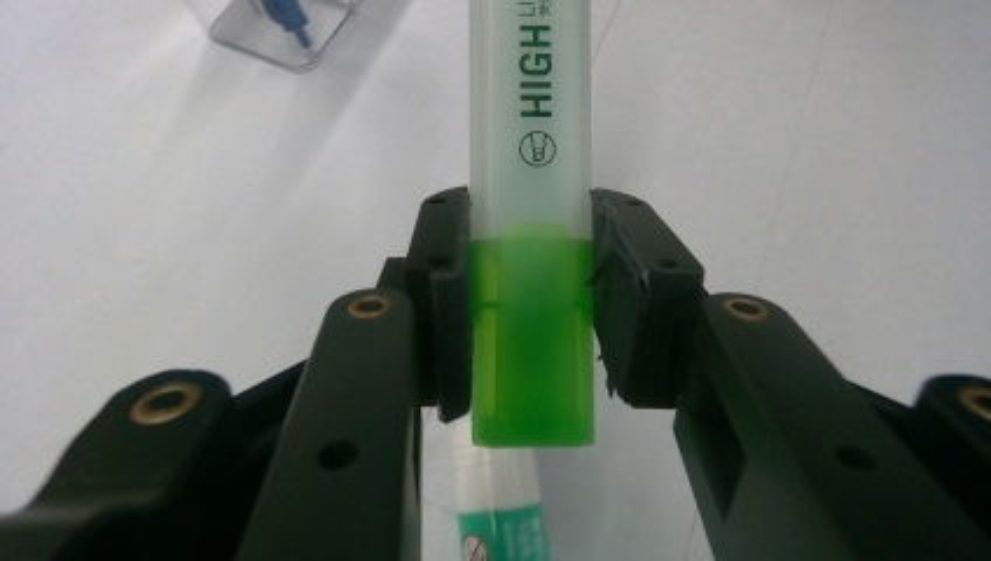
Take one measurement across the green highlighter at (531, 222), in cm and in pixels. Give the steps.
True span: about 2.1 cm
Opposite edges: (473, 223), (588, 222)
Apparent span = sqrt((588 - 473)^2 + (223 - 222)^2) = 115 px
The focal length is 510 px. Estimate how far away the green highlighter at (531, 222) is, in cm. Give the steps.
Distance from the camera = focal length * true span / apparent span = 510 * 2.1 / 115 = 9.3 cm
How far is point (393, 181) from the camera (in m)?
0.208
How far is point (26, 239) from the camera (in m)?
0.203
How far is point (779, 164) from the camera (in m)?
0.205
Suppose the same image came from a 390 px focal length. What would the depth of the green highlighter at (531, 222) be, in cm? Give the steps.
Distance from the camera = focal length * true span / apparent span = 390 * 2.1 / 115 = 7.1 cm
